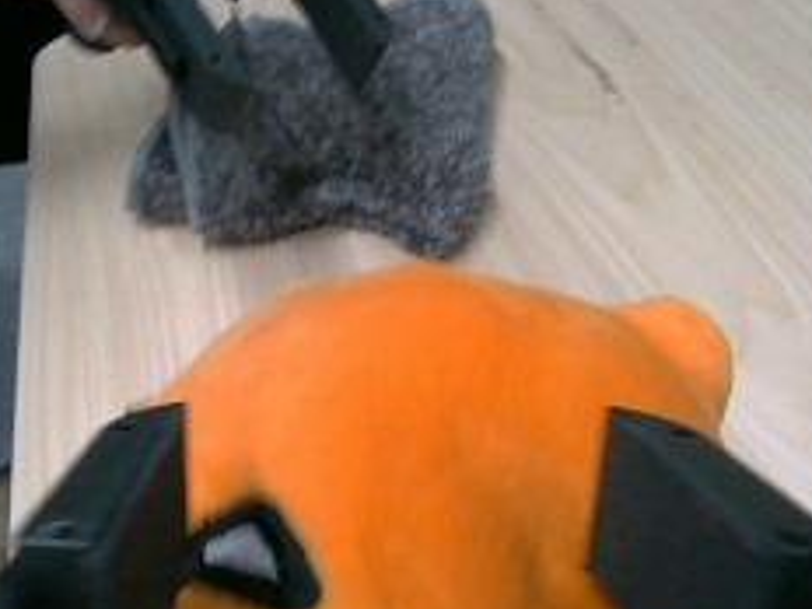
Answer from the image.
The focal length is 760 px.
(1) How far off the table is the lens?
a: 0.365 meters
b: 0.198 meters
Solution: b
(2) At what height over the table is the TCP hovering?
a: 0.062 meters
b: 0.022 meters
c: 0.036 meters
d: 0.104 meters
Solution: d
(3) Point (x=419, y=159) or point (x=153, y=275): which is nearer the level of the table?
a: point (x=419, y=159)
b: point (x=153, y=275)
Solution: b
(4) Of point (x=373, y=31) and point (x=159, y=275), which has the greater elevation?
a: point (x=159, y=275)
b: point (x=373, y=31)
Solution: b
